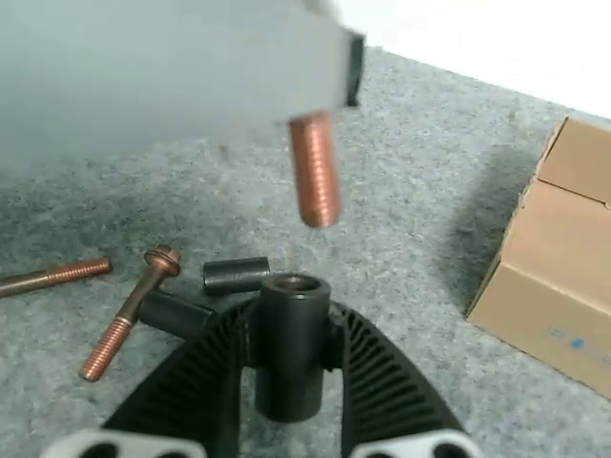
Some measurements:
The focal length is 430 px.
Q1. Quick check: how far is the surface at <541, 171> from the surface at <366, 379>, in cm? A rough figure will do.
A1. ~27 centimetres

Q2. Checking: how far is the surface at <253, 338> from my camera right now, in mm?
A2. The depth is 114 millimetres.

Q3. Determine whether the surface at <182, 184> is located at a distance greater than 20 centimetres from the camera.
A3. yes

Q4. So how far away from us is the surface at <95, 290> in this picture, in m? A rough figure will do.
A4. The surface at <95, 290> sits about 0.23 metres away.

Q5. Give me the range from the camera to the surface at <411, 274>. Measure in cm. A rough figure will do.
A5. The camera is 25 centimetres from the surface at <411, 274>.

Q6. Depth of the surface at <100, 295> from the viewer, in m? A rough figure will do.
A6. It's 0.22 metres away.

